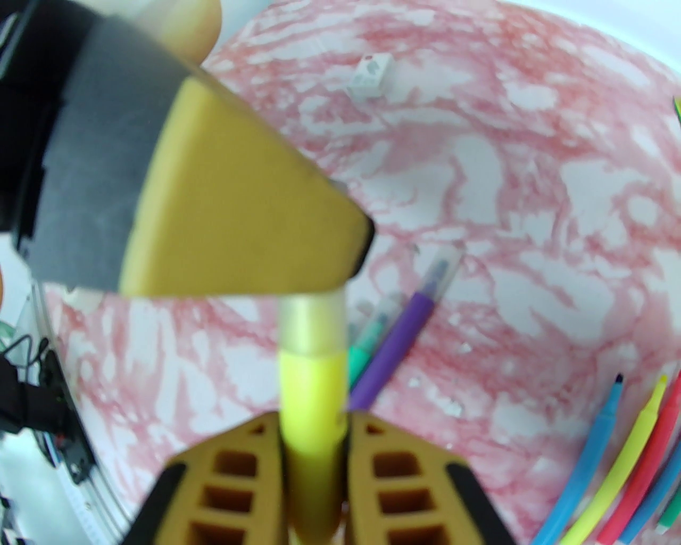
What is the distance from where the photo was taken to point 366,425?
8.0cm

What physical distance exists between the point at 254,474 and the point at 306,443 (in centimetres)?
1.5

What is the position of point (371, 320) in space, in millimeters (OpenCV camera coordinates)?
(32, 39, 216)

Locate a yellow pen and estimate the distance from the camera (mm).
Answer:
[311,383], 75 mm

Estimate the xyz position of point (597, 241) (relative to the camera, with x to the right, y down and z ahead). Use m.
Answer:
(0.181, -0.010, 0.175)

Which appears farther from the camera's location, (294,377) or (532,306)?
(532,306)

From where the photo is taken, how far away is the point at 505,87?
24.9 cm

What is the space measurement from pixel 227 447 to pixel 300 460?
1.7cm

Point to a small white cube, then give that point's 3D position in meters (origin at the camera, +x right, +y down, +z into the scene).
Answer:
(369, 76), at (0.047, -0.167, 0.296)

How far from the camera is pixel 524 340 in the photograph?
177mm

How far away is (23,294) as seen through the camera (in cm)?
50.4

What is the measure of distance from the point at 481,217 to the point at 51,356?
525 millimetres

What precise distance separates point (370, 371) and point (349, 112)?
9.01 inches

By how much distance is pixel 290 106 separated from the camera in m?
0.35

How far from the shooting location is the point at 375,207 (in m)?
0.26

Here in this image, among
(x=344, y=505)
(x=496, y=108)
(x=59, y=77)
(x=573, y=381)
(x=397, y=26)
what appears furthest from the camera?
(x=397, y=26)

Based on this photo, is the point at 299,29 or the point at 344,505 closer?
the point at 344,505

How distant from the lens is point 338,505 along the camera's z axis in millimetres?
74

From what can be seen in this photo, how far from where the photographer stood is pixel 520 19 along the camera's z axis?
0.27m
